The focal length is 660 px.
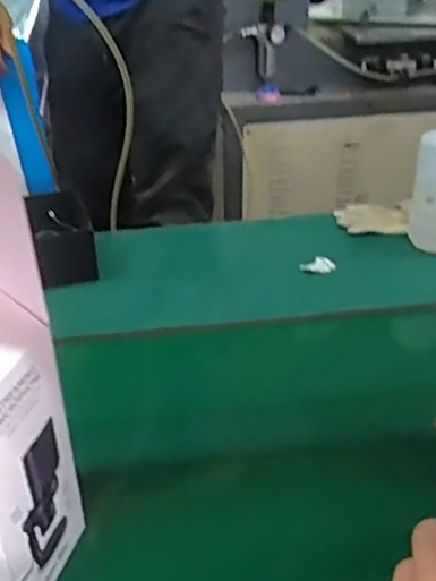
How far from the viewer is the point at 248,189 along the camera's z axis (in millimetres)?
2145

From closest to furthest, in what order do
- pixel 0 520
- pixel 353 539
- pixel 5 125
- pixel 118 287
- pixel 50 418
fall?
pixel 0 520, pixel 50 418, pixel 353 539, pixel 118 287, pixel 5 125

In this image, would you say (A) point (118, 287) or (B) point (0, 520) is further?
(A) point (118, 287)

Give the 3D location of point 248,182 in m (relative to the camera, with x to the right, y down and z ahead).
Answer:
(0.093, -0.331, 2.132)

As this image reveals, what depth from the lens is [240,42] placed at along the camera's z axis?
6.655 ft

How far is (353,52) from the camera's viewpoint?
2.107 metres

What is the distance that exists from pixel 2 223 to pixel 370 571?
0.471 meters

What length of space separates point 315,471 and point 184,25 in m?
0.829

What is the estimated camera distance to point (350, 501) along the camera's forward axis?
66.3 cm

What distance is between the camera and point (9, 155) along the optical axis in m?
1.399

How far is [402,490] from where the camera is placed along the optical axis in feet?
2.115

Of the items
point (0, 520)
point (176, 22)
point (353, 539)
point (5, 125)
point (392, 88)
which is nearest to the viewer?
point (0, 520)

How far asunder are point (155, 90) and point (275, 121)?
1022 mm

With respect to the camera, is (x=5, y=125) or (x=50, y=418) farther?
(x=5, y=125)

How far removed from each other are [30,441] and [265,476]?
0.305m

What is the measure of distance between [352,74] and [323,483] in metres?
1.665

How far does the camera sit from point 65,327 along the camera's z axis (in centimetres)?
102.4

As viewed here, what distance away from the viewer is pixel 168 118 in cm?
121.7

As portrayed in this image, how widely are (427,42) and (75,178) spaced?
4.228 feet

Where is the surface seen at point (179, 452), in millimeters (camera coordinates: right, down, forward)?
(-45, 189, 758)

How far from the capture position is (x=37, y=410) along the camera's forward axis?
1.630ft

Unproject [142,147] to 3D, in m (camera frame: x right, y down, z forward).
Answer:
(-0.140, -0.257, 1.236)

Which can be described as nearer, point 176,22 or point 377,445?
point 377,445
